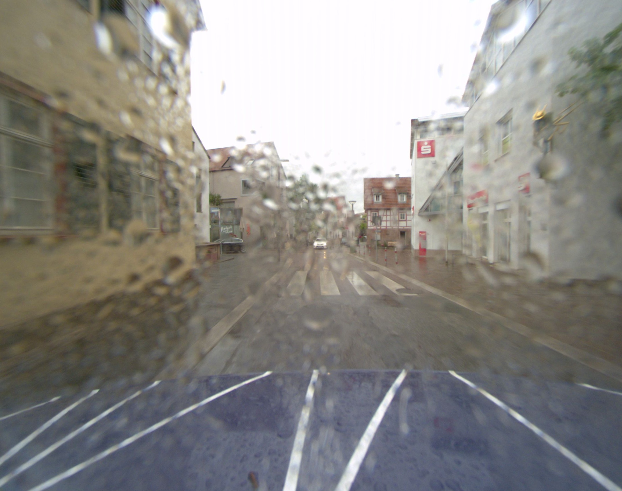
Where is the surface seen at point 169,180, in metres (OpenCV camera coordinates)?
(-3.14, -1.46, 5.93)

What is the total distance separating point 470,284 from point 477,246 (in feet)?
8.22

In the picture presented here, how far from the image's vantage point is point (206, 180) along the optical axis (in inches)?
1280

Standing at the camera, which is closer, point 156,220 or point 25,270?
point 25,270

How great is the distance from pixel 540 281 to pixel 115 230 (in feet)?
36.3

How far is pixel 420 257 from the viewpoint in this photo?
19394 millimetres

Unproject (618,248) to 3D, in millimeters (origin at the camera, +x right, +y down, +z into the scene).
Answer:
(8627, 78, 7189)

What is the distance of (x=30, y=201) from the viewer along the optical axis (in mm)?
3168

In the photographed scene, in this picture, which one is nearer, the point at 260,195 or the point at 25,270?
the point at 25,270

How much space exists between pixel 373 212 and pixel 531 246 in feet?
94.5

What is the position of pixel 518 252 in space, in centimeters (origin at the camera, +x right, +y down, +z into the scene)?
(763, 26, 952)

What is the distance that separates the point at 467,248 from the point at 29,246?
1709cm

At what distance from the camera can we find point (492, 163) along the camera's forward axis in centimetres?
1159

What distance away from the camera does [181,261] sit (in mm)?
6180

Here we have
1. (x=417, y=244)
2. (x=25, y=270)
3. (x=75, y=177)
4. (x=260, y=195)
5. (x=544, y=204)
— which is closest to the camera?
(x=25, y=270)

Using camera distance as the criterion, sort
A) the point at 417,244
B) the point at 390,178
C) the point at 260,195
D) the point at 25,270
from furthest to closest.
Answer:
the point at 390,178 → the point at 260,195 → the point at 417,244 → the point at 25,270

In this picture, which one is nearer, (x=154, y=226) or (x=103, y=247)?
(x=103, y=247)

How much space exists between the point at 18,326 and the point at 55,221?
1.22m

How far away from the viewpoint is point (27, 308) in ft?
9.88

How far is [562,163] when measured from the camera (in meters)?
7.38

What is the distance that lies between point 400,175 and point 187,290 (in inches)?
1574

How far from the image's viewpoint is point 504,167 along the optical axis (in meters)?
10.5

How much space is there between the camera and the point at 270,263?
50.8ft
